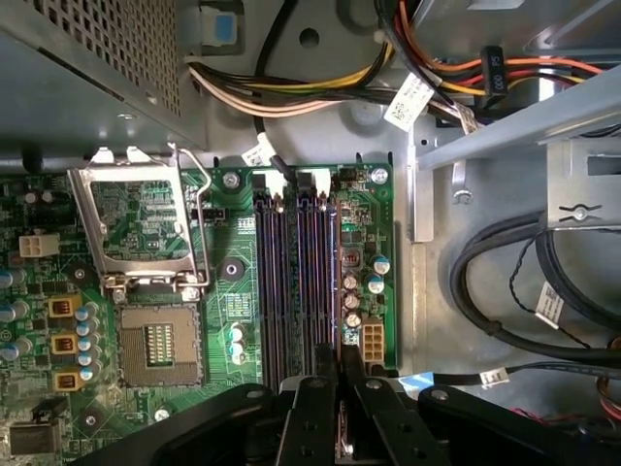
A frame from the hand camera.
Question: In the picture, if the ram slid a little to the left, would the sideways gap between the ram and the CPU socket widen?
[A] no
[B] yes
Answer: [A]

Question: Suppose the planner mirrors the frame horizontally. Which side, right or left, holds the CPU socket?
[A] right
[B] left
Answer: [A]

